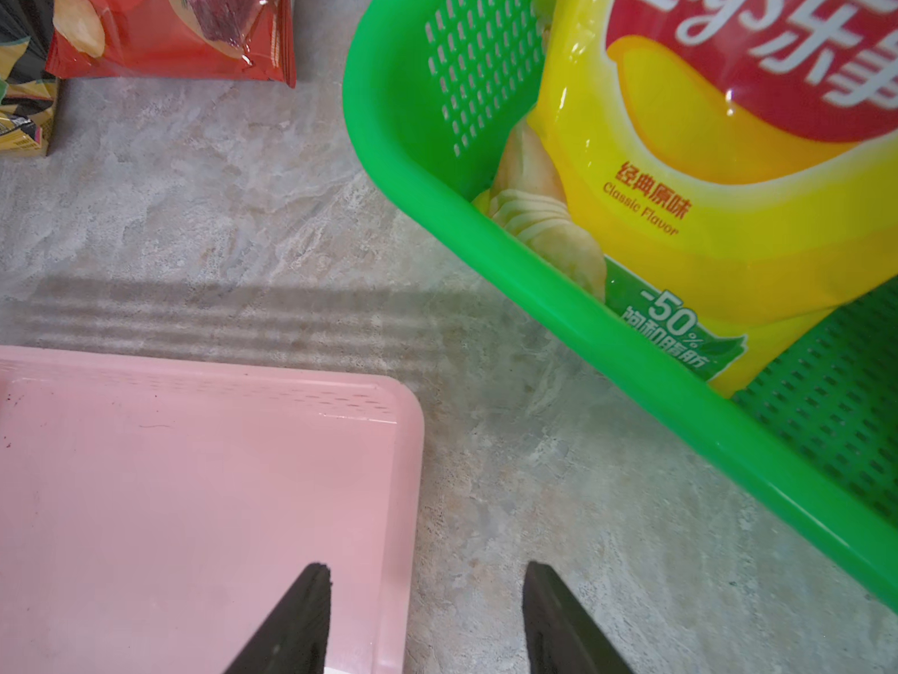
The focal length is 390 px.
(1) Would the test x < width / 2 evaluate to true for the yellow bag @ (765, 136)?
A: yes
B: no
Solution: B
(2) Moving the orange-red bag @ (117, 35) away from the photo's centre by pushing: which side is the pusher on, right or left?
A: right
B: left
Solution: A
(3) With columns numbered from the left edge, is the column shift that would bring the green basket @ (815, 438) to the centre positive or negative?
A: positive
B: negative
Solution: B
